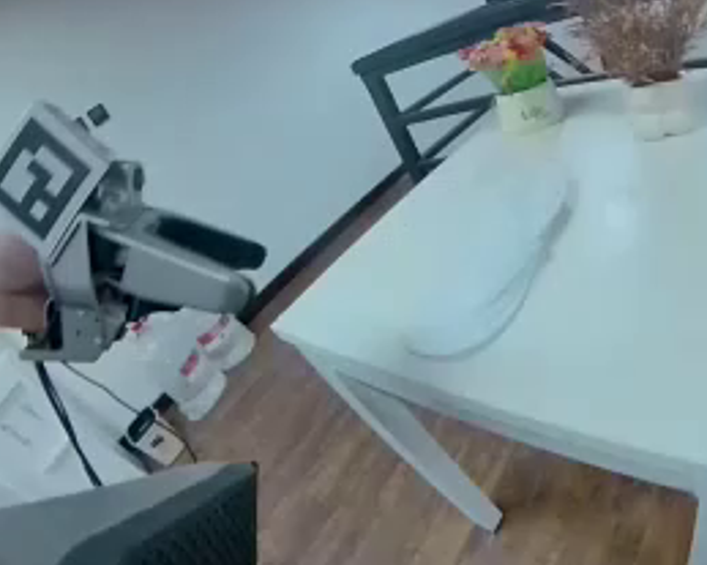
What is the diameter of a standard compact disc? 12 centimetres
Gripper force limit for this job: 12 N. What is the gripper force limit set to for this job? 12 N
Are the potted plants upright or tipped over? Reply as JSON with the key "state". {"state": "upright"}
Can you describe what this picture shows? A tilted view of a room shows a white table with two potted plants and a clear or whitish rounded object on it, a dark chair behind, and a gripper-like device with a black-and-white marker at the left above a wooden floor.
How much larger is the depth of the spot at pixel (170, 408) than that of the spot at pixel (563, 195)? Roughly 194.6 centimetres.
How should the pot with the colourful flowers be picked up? Grip it gently around the pale pot rather than the flowers, and keep it upright.
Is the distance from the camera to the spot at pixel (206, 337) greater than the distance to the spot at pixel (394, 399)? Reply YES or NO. YES
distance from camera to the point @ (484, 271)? 43.4 centimetres, roughly.
